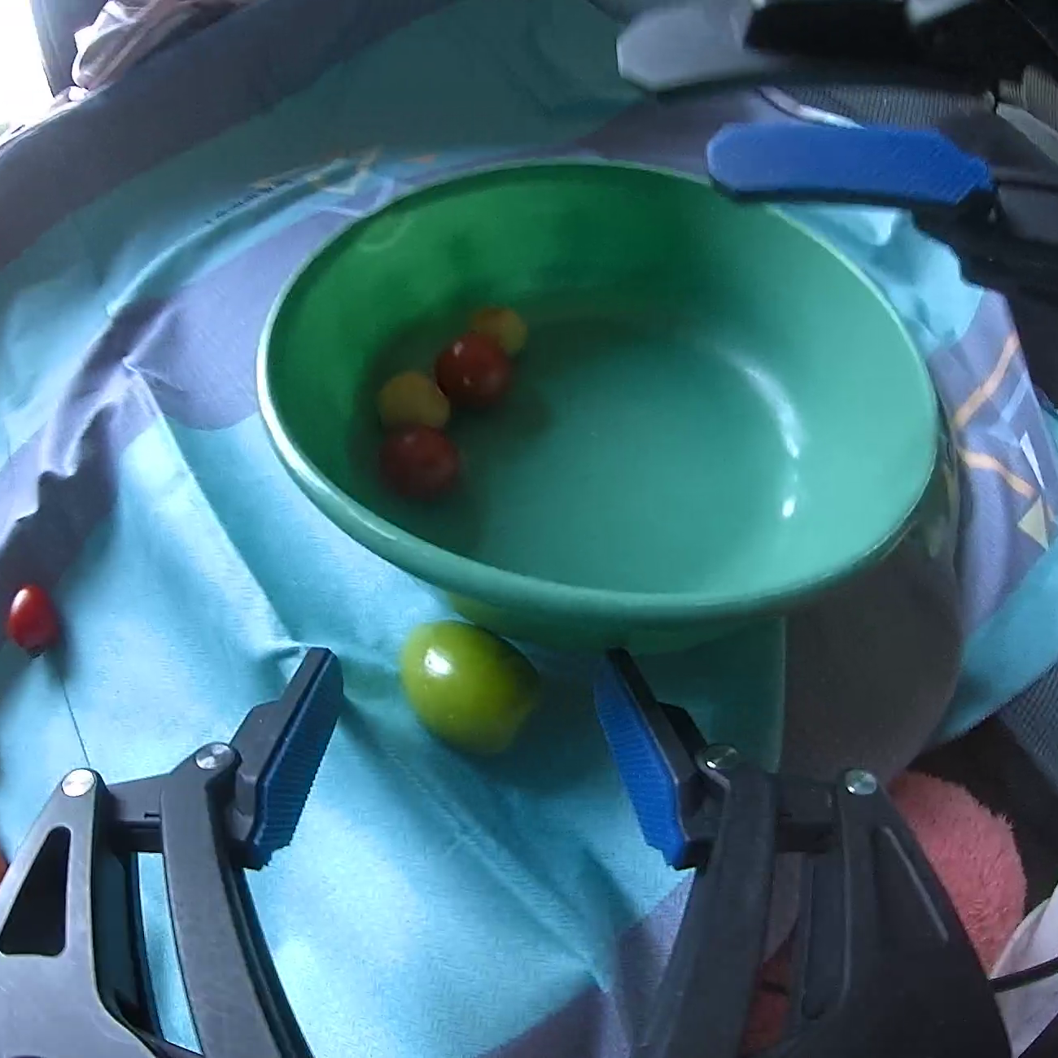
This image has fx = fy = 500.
Which direction of camera yaw, left or right, would take the striped cloth at <164, 505> farther from the middle of the image?

right

Imagine wiping the image blank with a sideways stroke beginning at the left border. Does the green bowl at <841, 522> vanish ahead of the centre point?

no

